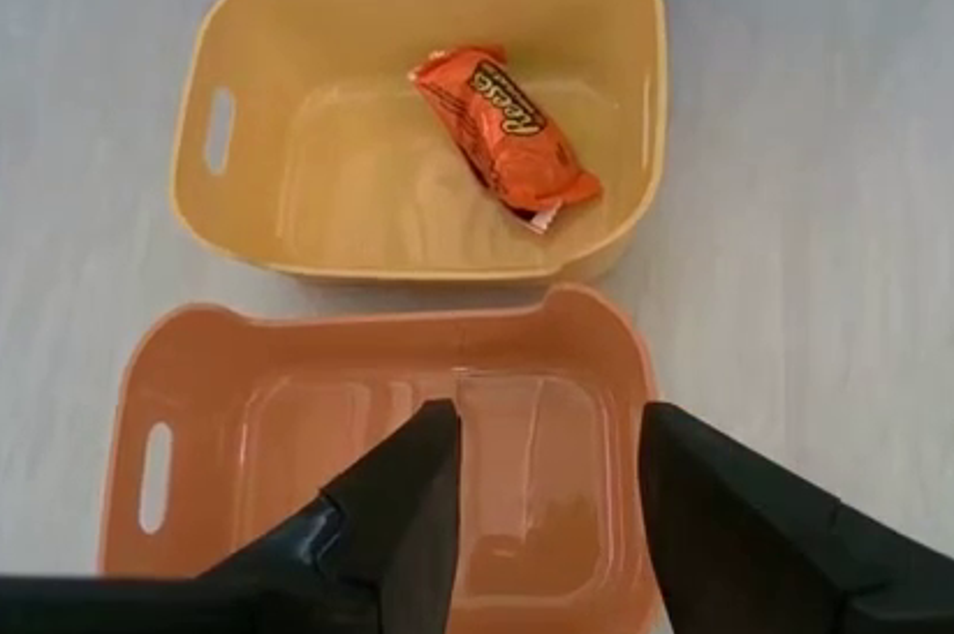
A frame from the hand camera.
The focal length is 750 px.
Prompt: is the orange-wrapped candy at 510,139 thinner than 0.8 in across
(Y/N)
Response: N

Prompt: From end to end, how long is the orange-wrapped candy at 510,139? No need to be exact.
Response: ~3 in

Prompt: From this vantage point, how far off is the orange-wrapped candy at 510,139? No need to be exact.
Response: ~10 in

